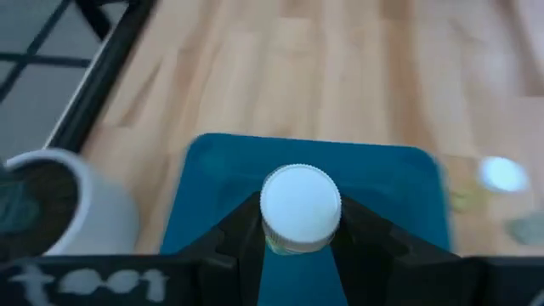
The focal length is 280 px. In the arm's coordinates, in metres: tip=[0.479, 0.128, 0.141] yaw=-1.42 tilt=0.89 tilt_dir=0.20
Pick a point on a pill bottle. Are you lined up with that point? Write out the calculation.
Pill bottle: at (299, 206)
Going straight down, the gripper lands at: (299, 203)
Error right in the image ≈ 0.000 m
Error up in the image ≈ -0.009 m
Image right, in the arm's axes = (cos(yaw), sin(yaw)) = (cos(-1.42), sin(-1.42)) = (0.150, -0.989)
Image up, in the arm's axes = (-sin(yaw), cos(yaw)) = (0.989, 0.150)
Move = error right * image right + error up * image up = 0.000 * (0.150, -0.989) + (-0.009) * (0.989, 0.150) = (-0.009, -0.001) m
Target = tip + move = (0.479, 0.128) + (-0.009, -0.001) = (0.470, 0.127) m
Length of the move = sqrt((-0.009)^2 + (-0.001)^2) = 0.009 m
Lined up (within 0.02 m)? 0.009 < 0.02, so yes
